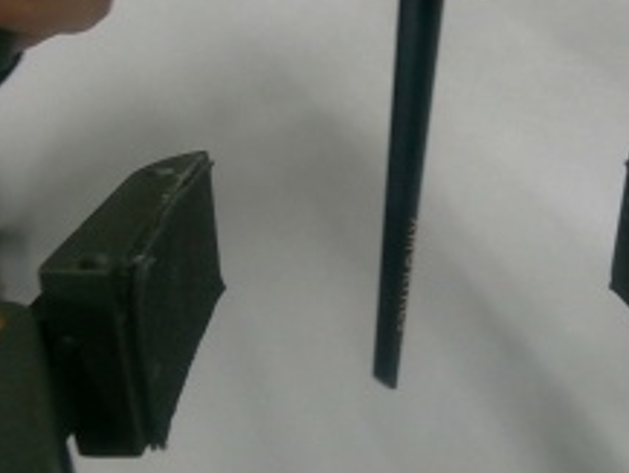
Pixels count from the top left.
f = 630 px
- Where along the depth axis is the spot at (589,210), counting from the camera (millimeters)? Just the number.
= 182
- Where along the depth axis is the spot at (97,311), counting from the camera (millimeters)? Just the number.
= 71
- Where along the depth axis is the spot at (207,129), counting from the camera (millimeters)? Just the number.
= 284
